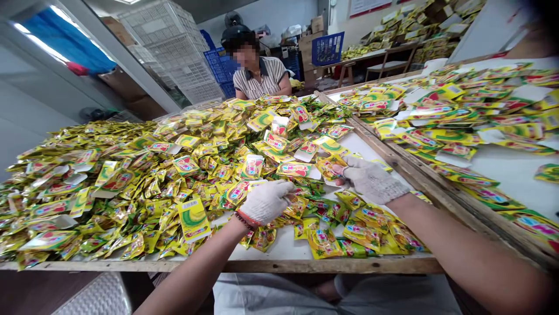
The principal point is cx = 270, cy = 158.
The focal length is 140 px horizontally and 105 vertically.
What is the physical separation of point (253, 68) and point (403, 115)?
0.97m

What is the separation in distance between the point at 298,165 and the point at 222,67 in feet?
6.63

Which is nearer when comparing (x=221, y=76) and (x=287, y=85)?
(x=287, y=85)

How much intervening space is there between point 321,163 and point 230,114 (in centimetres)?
41.2

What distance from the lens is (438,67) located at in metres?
0.80

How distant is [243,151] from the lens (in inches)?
19.39

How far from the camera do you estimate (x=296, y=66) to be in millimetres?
3491

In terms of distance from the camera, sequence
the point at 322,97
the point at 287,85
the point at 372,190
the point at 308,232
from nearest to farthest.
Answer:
the point at 372,190, the point at 308,232, the point at 322,97, the point at 287,85

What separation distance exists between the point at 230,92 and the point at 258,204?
2145 mm

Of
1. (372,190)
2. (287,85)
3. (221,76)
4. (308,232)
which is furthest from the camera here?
(221,76)

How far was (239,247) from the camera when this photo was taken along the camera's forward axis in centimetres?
31.4

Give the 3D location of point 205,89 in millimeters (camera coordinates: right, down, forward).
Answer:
(-927, -1305, 1962)

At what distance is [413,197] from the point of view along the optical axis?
0.691ft

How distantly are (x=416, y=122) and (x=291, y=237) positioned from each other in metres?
0.59

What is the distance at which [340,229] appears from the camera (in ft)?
0.95

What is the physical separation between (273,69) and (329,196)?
1.14 metres

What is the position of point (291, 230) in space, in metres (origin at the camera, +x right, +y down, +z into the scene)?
(0.047, 0.220, 0.316)

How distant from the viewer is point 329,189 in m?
0.38

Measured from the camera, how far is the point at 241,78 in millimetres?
1026

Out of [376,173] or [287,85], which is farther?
[287,85]

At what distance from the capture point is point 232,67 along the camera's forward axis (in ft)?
5.21

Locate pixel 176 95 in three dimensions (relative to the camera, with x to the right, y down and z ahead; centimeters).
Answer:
(-177.5, -157.4, 258.3)

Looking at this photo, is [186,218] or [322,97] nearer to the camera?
[186,218]
